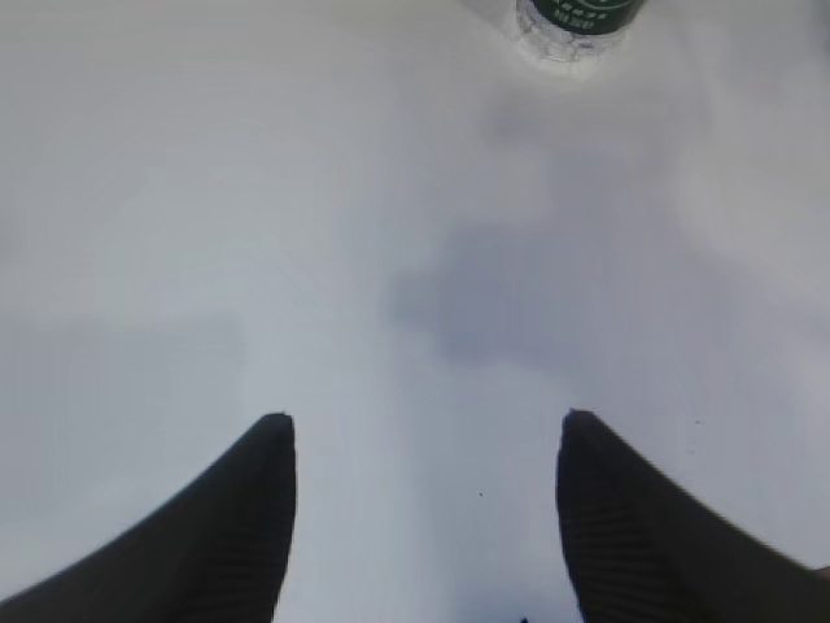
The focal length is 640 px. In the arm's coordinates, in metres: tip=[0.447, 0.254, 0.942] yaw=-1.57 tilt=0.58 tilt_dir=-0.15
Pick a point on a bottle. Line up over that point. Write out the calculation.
Bottle: pixel (566, 31)
Going straight down, the gripper lands at: (384, 438)
Gap right in the image ≈ 0.081 m
Gap up in the image ≈ 0.188 m
Image right, in the arm's axes = (cos(yaw), sin(yaw)) = (cos(-1.57), sin(-1.57)) = (0.001, -1.000)
Image up, in the arm's axes = (-sin(yaw), cos(yaw)) = (1.000, 0.001)
Move = gap right · image right + gap up · image up = 0.081 · (0.001, -1.000) + 0.188 · (1.000, 0.001) = (0.188, -0.081) m
New position = tip + move = (0.447, 0.254) + (0.188, -0.081) = (0.635, 0.173) m
Length of the move = √(0.188² + (-0.081)²) = 0.205 m
Lined up to begin with (within 0.02 m)? 0.205 ≥ 0.02, so no
